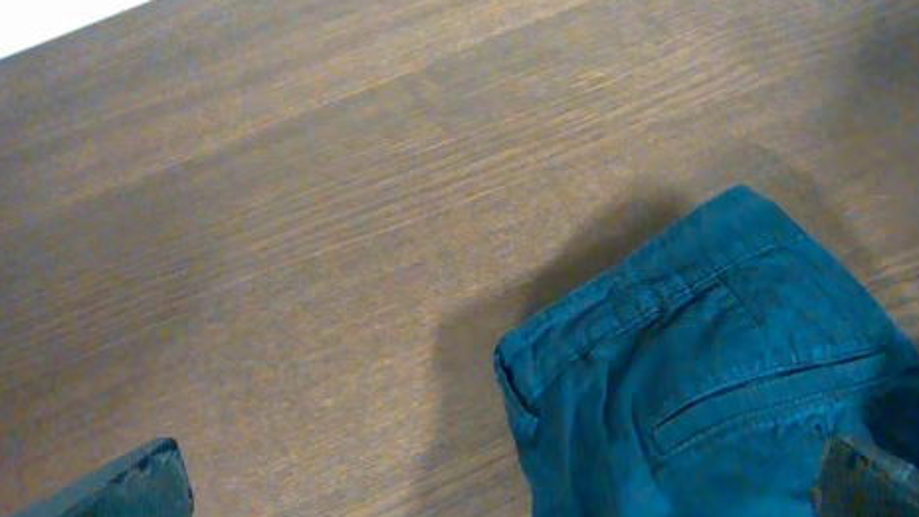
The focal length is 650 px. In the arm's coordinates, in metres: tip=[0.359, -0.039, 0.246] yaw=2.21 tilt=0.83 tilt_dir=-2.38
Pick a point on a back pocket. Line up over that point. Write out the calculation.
Back pocket: pixel (723, 403)
Where the gripper would land: (564, 486)
Gap right in the image ≈ 0.077 m
Gap up in the image ≈ 0.038 m
Image right, in the arm's axes = (cos(yaw), sin(yaw)) = (cos(2.21), sin(2.21)) = (-0.597, 0.803)
Image up, in the arm's axes = (-sin(yaw), cos(yaw)) = (-0.803, -0.597)
Move = gap right × image right + gap up × image up = 0.077 × (-0.597, 0.803) + 0.038 × (-0.803, -0.597) = (-0.076, 0.039) m
Goal = tip + move = (0.359, -0.039) + (-0.076, 0.039) = (0.283, 0.000) m
Length of the move = √((-0.076)² + 0.039²) = 0.085 m
Lined up before the move (within 0.02 m)? 0.085 ≥ 0.02, so no
